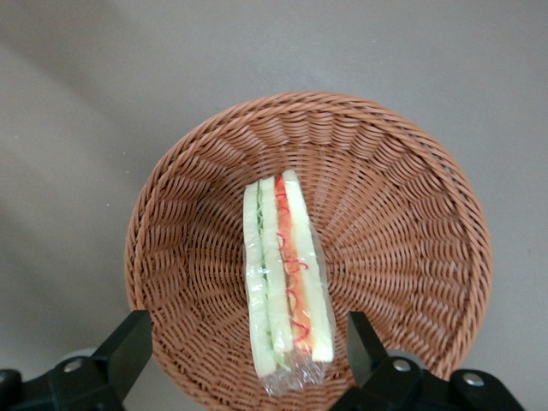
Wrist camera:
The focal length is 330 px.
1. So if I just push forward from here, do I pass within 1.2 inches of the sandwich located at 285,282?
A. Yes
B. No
A. Yes
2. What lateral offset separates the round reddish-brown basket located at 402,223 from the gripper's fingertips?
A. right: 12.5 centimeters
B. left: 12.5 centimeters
A. right: 12.5 centimeters
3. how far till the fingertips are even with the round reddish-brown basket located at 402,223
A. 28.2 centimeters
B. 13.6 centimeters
B. 13.6 centimeters
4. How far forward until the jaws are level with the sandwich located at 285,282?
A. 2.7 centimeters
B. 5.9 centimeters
B. 5.9 centimeters
